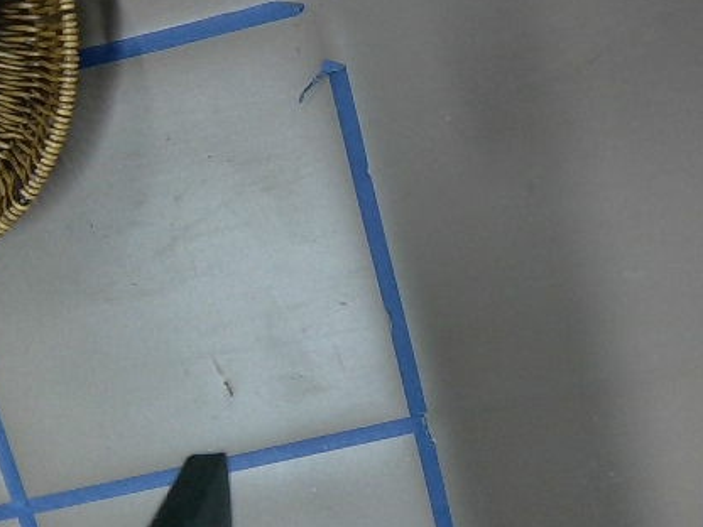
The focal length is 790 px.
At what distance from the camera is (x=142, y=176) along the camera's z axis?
41.9cm

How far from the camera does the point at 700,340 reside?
0.42 meters

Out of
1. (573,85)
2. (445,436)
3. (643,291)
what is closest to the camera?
(573,85)

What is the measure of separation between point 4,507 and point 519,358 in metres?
0.31

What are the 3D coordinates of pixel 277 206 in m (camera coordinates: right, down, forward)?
(-0.039, -0.030, 0.418)

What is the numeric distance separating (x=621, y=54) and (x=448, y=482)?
25.2 centimetres

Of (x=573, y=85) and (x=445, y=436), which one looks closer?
(x=573, y=85)

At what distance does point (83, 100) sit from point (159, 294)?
0.11 metres

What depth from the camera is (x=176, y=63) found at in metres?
0.40

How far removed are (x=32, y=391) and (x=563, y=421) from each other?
0.29 metres

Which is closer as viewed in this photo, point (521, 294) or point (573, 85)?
point (573, 85)

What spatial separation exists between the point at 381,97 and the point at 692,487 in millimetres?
281

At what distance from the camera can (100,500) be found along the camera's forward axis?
0.47m

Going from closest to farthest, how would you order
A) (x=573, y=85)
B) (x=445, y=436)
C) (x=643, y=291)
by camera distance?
1. (x=573, y=85)
2. (x=643, y=291)
3. (x=445, y=436)

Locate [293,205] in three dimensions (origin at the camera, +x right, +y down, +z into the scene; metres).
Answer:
(-0.031, -0.031, 0.418)

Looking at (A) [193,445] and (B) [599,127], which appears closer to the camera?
(B) [599,127]

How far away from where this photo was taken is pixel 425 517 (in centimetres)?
45.8

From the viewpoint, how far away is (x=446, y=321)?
42.9cm

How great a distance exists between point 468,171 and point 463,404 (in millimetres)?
130

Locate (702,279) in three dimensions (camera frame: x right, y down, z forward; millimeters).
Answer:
(188, 9, 415)

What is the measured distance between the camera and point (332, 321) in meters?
0.43

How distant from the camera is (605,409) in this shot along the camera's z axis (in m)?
0.44

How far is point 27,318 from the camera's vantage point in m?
0.44
